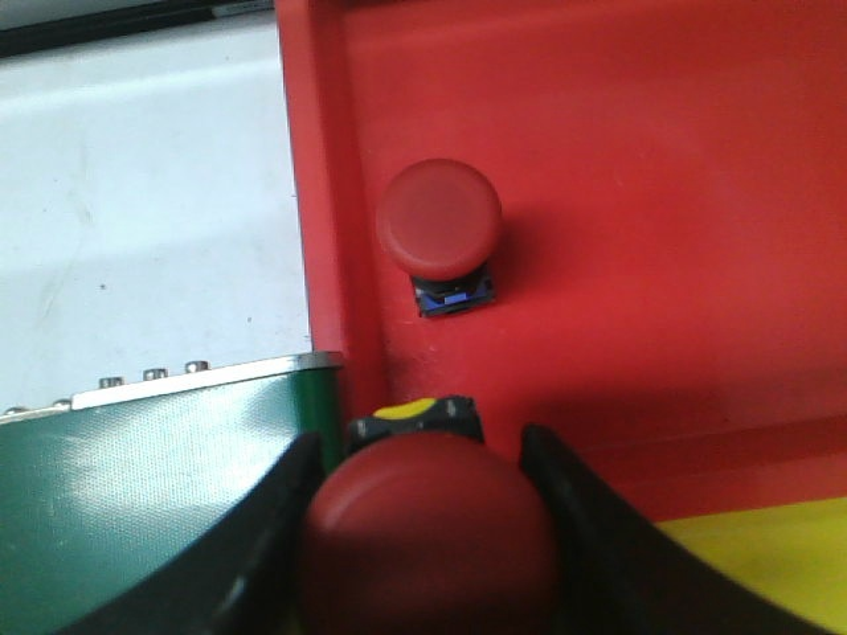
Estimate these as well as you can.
Q: Which way, right or left, should you tell someone standing behind the camera and facing the same way to turn so the red tray seen at <657, 139> is straight ahead?
A: Right.
Q: Counting pixel rows from the top of the image, which of the red button seen at <440, 212> or the yellow button seen at <413, 409> has the lower row index?
A: The red button.
Q: Would panning the wrist camera slightly left bring the red tray seen at <657, 139> nearer the image centre?
A: No.
Q: Looking from the bottom of the picture upward, is the red button seen at <440, 212> seen earlier than the yellow button seen at <413, 409>?
A: No.
